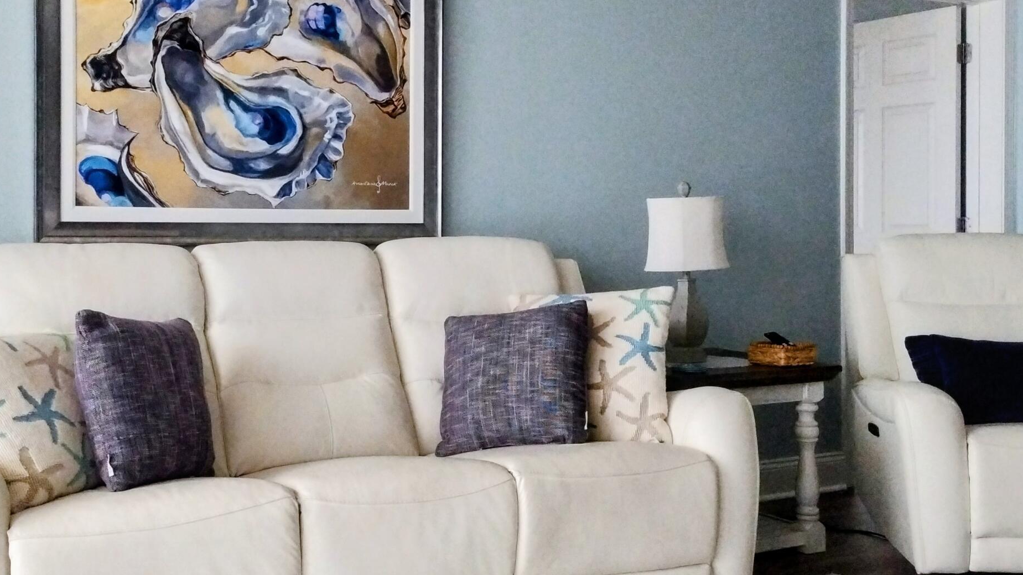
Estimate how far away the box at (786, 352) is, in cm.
396.3
